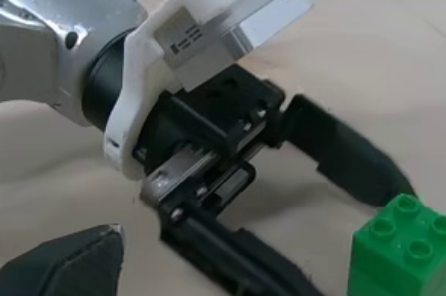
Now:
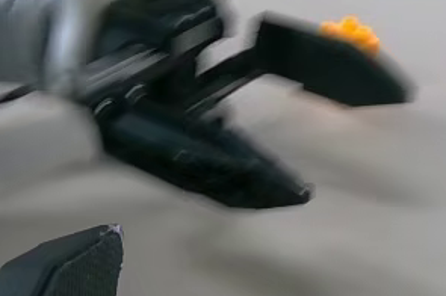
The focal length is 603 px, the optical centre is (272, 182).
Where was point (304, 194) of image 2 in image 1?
moved
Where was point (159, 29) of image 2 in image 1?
moved
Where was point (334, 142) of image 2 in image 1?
hidden
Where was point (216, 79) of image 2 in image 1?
moved
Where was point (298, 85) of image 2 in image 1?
moved
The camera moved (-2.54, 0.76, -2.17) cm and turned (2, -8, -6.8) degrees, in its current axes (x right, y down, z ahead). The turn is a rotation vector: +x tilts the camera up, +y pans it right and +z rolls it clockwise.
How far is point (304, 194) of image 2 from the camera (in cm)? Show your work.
Match in image 1: it moved, so can't triangulate
Estimated depth ≈ 20.9 cm
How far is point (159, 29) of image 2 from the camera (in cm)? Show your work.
Match in image 1: it moved, so can't triangulate
Estimated depth ≈ 22.8 cm
